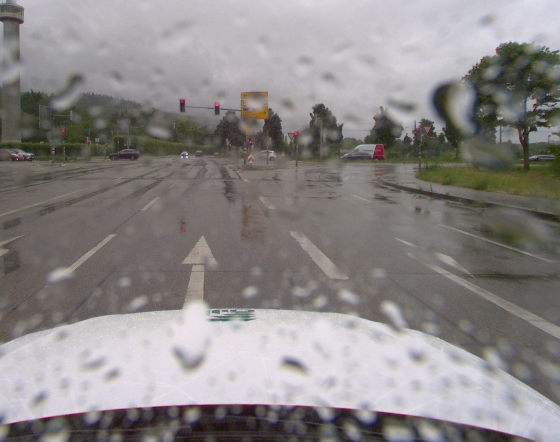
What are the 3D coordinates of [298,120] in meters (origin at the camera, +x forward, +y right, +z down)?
(39.25, 1.58, -9.43)

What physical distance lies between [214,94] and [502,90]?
2297cm

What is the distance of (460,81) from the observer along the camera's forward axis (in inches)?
1339

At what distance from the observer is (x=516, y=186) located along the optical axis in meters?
17.6

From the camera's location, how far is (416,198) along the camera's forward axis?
14967mm

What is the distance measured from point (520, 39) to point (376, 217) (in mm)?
27935

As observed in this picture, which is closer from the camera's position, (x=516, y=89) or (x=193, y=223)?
(x=193, y=223)

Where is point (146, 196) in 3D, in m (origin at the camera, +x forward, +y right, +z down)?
(13.20, -4.41, -0.76)

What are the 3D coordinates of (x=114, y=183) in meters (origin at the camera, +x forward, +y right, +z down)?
(17.62, -7.37, -1.59)

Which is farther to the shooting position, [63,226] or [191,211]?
[191,211]

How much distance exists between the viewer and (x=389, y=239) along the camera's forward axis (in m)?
7.84

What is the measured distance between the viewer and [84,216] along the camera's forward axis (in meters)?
9.12

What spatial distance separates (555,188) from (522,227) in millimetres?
7999

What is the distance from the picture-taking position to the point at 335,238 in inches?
305

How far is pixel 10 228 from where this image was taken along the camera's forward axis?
7652 mm

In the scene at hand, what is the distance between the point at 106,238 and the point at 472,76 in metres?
33.3

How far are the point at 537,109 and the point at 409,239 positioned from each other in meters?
32.7

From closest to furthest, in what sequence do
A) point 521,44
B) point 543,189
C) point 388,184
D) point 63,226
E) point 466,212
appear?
point 63,226 < point 466,212 < point 543,189 < point 388,184 < point 521,44

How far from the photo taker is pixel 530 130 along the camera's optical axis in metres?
34.0

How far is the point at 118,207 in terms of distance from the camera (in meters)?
10.7

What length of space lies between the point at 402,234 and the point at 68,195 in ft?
33.9

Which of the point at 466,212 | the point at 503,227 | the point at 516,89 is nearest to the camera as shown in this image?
the point at 503,227

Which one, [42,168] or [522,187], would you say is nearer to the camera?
[522,187]
